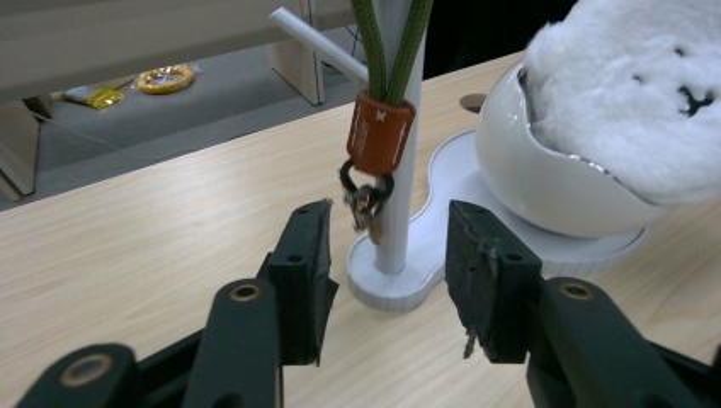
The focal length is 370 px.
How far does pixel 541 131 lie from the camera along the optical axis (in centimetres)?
20.5

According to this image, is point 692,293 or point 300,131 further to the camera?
point 300,131

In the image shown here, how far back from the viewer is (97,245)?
0.277 meters

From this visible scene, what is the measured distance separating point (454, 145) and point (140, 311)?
281 millimetres

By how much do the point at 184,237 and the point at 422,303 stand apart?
18.4 cm

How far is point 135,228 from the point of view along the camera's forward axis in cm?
29.0

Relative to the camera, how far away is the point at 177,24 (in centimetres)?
126.3

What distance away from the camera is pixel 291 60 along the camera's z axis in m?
1.772

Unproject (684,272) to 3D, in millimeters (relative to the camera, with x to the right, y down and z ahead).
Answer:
(221, 47, 247)

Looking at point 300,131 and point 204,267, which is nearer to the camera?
point 204,267

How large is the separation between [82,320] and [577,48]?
1.096ft

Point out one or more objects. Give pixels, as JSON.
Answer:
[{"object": "small dark metal clip", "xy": [366, 194]}]

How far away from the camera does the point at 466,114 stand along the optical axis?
16.11 inches

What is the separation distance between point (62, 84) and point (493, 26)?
4.761 ft

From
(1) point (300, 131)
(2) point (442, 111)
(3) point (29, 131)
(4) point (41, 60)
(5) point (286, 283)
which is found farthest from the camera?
(3) point (29, 131)

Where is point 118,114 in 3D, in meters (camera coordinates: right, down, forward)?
(-1.139, -0.418, 1.732)

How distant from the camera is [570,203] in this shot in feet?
0.688

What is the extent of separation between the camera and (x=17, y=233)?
0.289m
